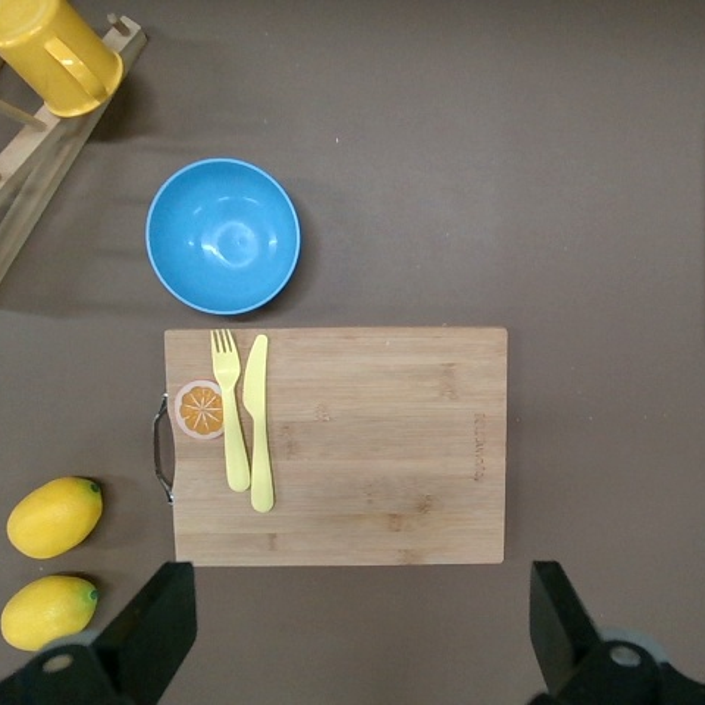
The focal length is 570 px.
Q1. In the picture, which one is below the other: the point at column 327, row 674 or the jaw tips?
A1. the point at column 327, row 674

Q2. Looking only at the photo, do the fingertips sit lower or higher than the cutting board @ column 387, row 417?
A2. lower

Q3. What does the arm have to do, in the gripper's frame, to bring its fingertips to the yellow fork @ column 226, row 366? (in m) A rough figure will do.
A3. left by 0.16, up by 0.02, forward by 0.38

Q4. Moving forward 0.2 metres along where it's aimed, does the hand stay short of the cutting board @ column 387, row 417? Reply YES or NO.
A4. YES

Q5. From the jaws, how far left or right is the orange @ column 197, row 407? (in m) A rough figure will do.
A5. left by 0.19

